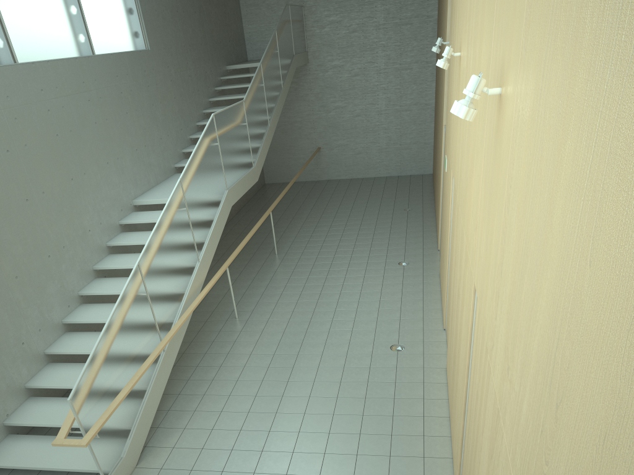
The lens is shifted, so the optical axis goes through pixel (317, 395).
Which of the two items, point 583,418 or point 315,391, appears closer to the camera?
point 583,418

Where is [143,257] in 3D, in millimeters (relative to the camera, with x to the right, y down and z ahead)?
(-1800, -1423, 5451)

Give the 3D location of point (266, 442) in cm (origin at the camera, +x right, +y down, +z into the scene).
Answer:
(-52, 50, 546)

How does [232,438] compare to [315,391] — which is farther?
[315,391]

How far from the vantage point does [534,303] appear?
64.2 inches

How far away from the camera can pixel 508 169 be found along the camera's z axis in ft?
7.10

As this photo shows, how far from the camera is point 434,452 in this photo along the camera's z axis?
5.10 metres

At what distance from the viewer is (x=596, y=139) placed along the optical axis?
42.7 inches

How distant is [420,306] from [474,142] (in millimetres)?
4264

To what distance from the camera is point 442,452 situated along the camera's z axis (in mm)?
5090

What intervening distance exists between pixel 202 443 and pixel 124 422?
0.83 m

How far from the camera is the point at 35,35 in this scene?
6065 mm

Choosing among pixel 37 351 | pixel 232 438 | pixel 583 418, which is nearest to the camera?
pixel 583 418

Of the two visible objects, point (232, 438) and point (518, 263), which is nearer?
point (518, 263)

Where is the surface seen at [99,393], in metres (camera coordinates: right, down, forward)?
(-1.96, -0.01, 4.74)

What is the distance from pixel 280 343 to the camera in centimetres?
719

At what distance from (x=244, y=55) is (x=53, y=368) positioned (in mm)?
10778

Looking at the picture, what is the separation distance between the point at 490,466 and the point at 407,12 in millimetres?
13573

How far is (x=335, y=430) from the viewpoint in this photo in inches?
217

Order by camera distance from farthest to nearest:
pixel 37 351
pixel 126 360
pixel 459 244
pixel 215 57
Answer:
1. pixel 215 57
2. pixel 37 351
3. pixel 126 360
4. pixel 459 244

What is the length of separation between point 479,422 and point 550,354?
1.86 metres

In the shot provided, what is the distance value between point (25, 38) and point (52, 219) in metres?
1.94

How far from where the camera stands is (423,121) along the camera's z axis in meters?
13.6
